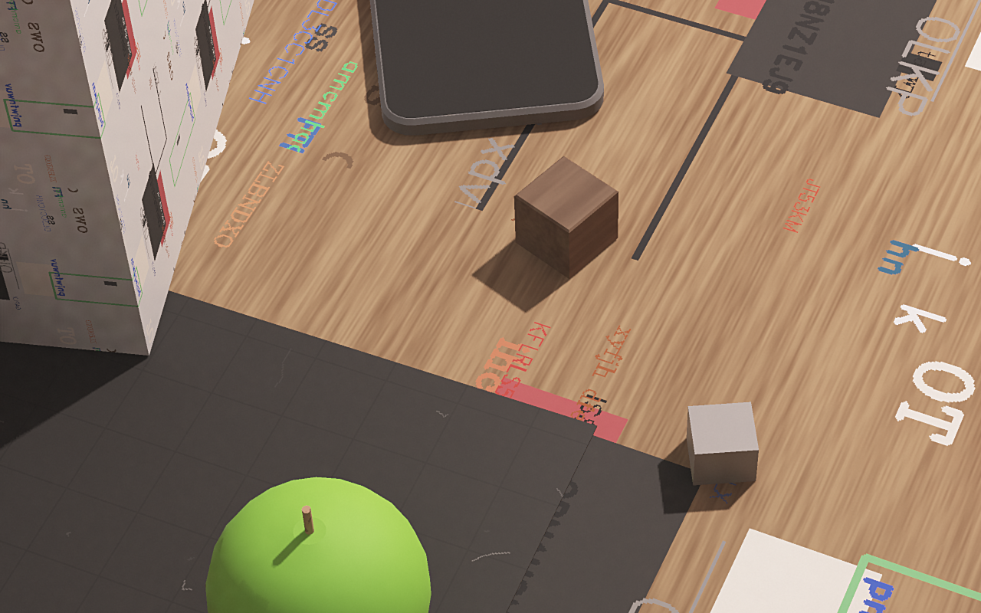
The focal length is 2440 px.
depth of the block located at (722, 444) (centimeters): 72.7
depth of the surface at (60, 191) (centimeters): 71.8
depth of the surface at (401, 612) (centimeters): 66.3
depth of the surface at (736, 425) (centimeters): 73.1
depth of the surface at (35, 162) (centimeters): 71.0
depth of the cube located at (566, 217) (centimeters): 77.6
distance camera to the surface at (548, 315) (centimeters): 78.2
